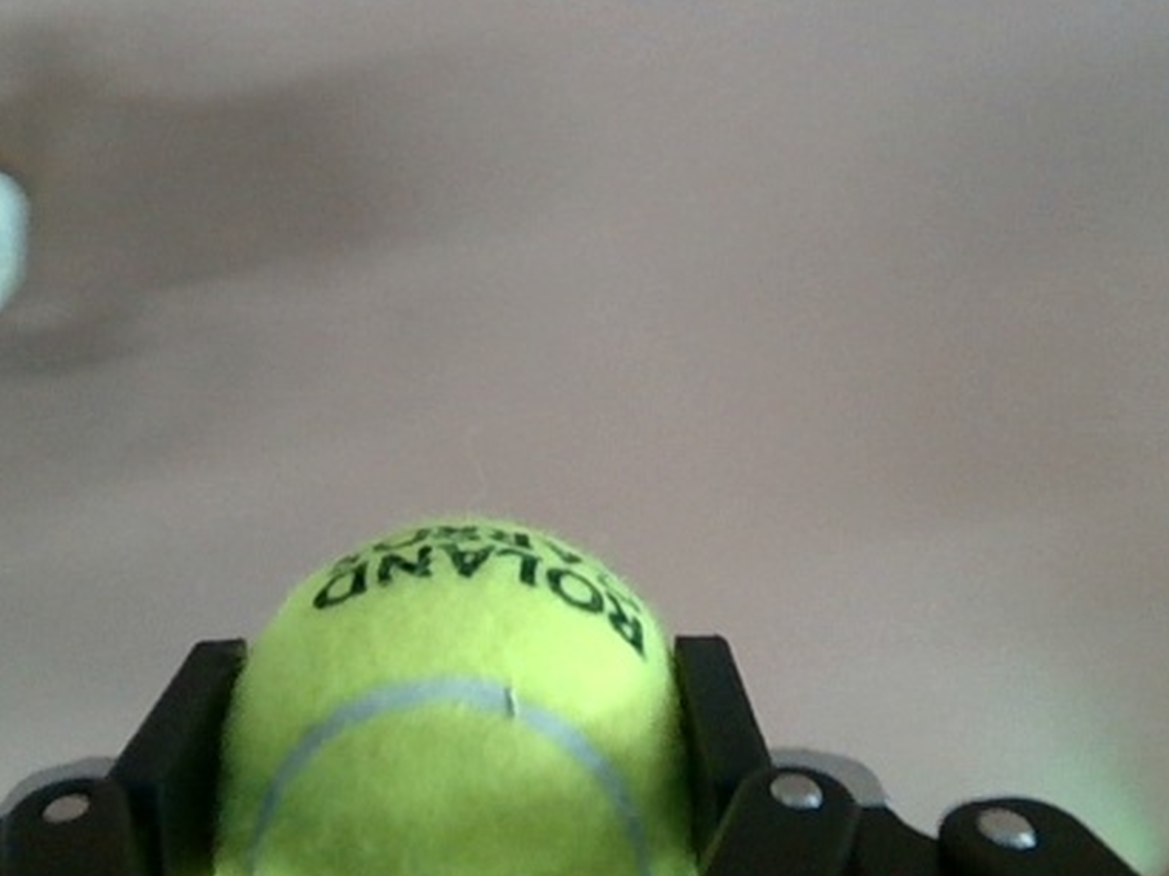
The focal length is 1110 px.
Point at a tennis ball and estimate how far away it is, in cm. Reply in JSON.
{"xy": [453, 735], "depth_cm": 12.3}
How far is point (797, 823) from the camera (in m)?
0.108
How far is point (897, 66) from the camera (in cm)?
41.8
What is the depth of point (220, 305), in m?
0.452
